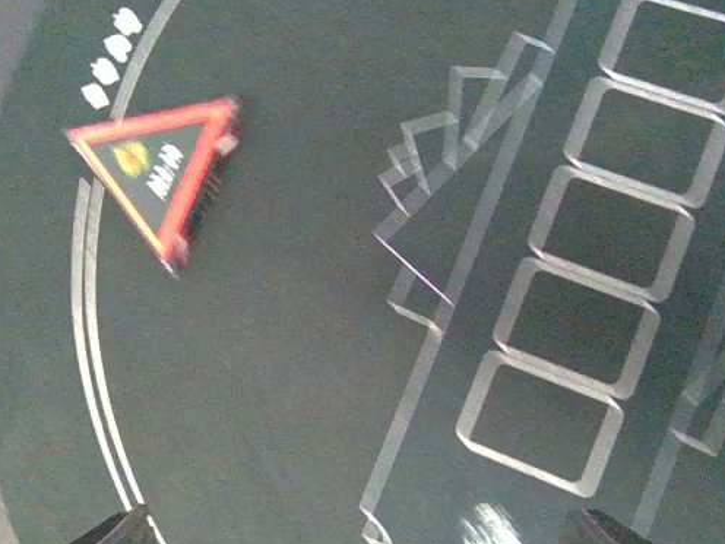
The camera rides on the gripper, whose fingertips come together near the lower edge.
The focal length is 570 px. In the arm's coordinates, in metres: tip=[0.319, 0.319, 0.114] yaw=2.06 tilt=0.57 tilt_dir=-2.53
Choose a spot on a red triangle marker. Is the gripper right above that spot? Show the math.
Red triangle marker: at (154, 160)
Where the gripper would land: (381, 471)
Error right in the image ~ -0.082 m
Error up in the image ~ 0.113 m
Image right, in the arm's axes = (cos(yaw), sin(yaw)) = (cos(2.06), sin(2.06)) = (-0.470, 0.883)
Image up, in the arm's axes = (-sin(yaw), cos(yaw)) = (-0.883, -0.470)
Move = error right * image right + error up * image up = -0.082 * (-0.470, 0.883) + 0.113 * (-0.883, -0.470) = (-0.061, -0.126) m
Goal = tip + move = (0.319, 0.319) + (-0.061, -0.126) = (0.258, 0.193) m
Distance to move = sqrt((-0.061)**2 + (-0.126)**2) = 0.140 m
Lined up (within 0.02 m)? 0.140 >= 0.02, so no
